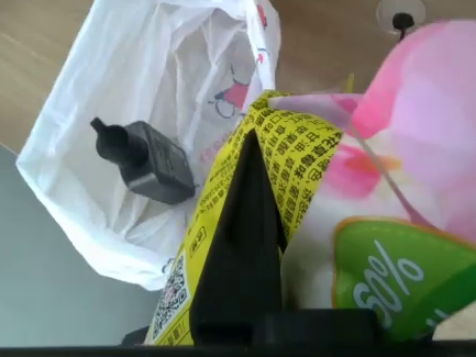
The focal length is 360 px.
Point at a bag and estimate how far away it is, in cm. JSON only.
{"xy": [170, 65], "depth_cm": 43.5}
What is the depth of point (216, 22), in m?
0.444
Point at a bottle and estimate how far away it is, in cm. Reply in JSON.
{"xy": [133, 146], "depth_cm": 30.2}
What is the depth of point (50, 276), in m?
1.175
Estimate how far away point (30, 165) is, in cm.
34.6
